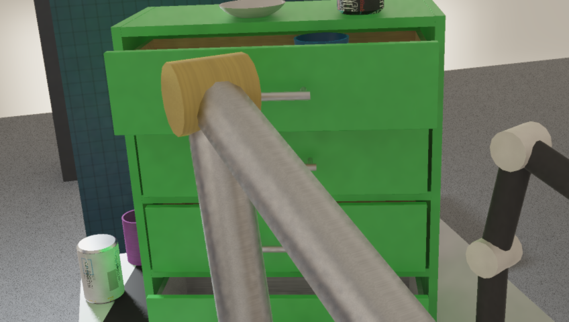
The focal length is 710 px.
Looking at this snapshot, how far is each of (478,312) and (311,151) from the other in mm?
358

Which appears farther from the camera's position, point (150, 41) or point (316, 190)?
point (150, 41)

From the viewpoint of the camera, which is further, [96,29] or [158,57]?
[96,29]

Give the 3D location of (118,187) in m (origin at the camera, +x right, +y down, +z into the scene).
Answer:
(-0.418, 0.067, 1.790)

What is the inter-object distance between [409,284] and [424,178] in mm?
298

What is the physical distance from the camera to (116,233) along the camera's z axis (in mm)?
1828

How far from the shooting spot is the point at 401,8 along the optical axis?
40.83 inches

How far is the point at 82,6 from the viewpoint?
1.631m

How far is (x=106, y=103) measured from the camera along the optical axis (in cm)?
171.5

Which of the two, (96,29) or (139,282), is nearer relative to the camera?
(139,282)

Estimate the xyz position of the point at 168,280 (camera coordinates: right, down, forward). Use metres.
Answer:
(-0.190, 0.197, 1.169)

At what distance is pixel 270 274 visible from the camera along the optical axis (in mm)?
1112

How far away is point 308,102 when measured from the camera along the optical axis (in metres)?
0.906

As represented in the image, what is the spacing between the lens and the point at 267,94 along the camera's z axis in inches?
34.31

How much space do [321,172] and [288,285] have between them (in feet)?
1.060

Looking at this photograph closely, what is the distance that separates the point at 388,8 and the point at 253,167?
49.9cm

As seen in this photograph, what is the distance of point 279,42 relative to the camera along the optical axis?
3.568ft
